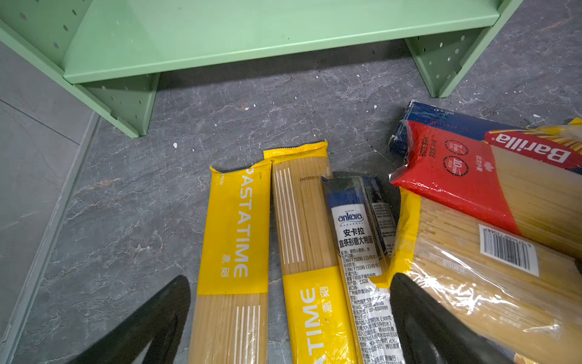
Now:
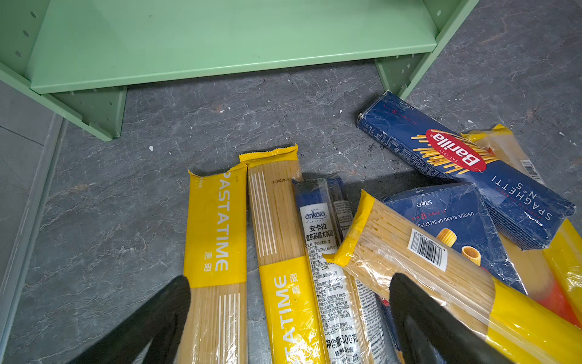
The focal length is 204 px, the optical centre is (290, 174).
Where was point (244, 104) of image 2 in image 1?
[269, 101]
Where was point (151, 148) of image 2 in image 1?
[175, 145]
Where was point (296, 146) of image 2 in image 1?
[325, 143]
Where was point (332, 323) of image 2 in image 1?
[374, 354]
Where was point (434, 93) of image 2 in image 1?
[487, 85]
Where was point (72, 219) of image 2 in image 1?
[94, 214]
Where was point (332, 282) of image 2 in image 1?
[373, 301]
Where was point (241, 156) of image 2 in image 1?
[265, 153]
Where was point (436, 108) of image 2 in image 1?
[491, 102]
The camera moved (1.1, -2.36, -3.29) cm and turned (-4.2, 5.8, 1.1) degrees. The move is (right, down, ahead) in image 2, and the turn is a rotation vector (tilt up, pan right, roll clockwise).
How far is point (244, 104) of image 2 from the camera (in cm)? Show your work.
Match in image 1: (269, 101)
Lens distortion: small
With the camera's turn undone = (269, 101) rotated by (4.2, -5.8, -1.1) degrees = (245, 83)
Shift in y = 83 - 104 = -21 px
Pixels from centre = 83 - 174 = -91 px
Depth = (focal length · move down - pixels from centre · move ahead) / shift = (204 · (-2.36) - (-91) · (-3.29)) / (-21) = (-481.44 - 299.39) / (-21) = -780.83 / (-21) = 37.2 cm
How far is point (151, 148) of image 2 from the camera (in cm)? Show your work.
Match in image 1: (175, 145)
Lens distortion: small
With the camera's turn undone = (175, 145) rotated by (4.2, -5.8, -1.1) degrees = (143, 130)
Shift in y = 130 - 148 = -18 px
Pixels from centre = 130 - 174 = -44 px
Depth = (focal length · move down - pixels from centre · move ahead) / shift = (204 · (-2.36) - (-44) · (-3.29)) / (-18) = (-481.44 - 144.76) / (-18) = -626.2 / (-18) = 34.8 cm
